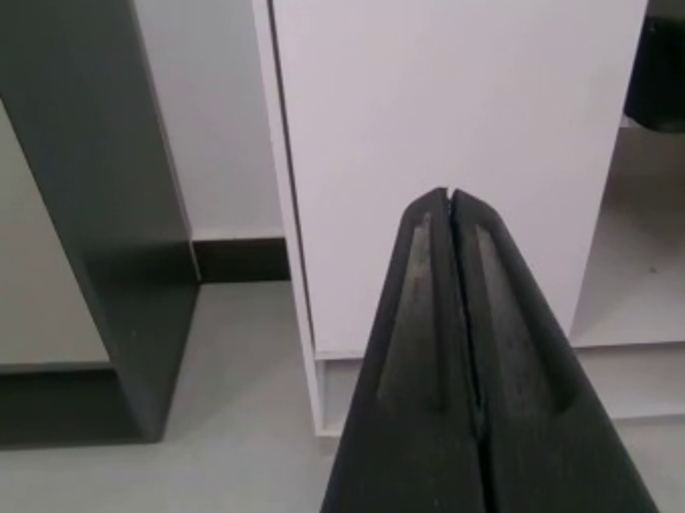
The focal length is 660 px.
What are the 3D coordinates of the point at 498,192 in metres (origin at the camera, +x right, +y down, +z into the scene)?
(0.114, -0.047, 0.476)

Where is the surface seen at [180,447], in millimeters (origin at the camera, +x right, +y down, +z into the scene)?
(-161, 192, 686)

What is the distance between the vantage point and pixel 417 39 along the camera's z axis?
1.325 feet

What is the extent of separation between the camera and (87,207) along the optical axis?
551mm

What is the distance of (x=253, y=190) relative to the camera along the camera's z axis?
0.792m

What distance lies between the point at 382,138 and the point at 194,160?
37.3 cm

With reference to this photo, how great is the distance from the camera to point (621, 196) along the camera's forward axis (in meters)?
0.737

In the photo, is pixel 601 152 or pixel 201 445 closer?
pixel 601 152

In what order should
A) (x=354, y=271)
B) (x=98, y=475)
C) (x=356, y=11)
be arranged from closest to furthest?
1. (x=356, y=11)
2. (x=354, y=271)
3. (x=98, y=475)

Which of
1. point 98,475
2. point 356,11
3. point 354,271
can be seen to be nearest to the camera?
point 356,11

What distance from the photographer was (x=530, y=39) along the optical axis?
0.401 metres

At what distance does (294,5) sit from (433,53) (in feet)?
0.295

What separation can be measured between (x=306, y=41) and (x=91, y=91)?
24.0cm

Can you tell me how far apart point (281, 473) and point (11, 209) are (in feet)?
1.126

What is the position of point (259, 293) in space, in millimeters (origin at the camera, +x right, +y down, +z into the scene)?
(-102, 47, 853)

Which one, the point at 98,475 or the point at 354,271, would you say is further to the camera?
the point at 98,475

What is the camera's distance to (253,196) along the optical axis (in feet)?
2.612

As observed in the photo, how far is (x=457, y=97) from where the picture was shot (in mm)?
428

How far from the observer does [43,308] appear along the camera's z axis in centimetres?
56.1

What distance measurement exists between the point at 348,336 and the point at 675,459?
359 mm

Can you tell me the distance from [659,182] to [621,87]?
38.4 centimetres

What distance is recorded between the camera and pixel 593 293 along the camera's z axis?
0.634m

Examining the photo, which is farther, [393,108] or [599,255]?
[599,255]
